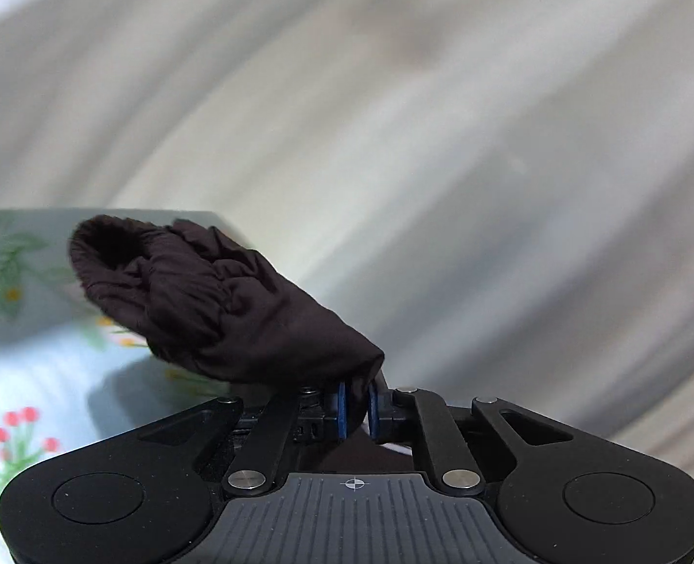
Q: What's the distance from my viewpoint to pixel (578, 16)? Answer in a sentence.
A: The depth of pixel (578, 16) is 32.1 cm.
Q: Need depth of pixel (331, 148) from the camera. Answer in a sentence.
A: The estimated depth of pixel (331, 148) from the camera is 49.1 cm.
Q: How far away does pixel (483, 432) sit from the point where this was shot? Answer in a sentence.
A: Relative to the camera, pixel (483, 432) sits at a depth of 8.1 cm.
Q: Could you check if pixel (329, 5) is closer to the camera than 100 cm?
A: Yes.
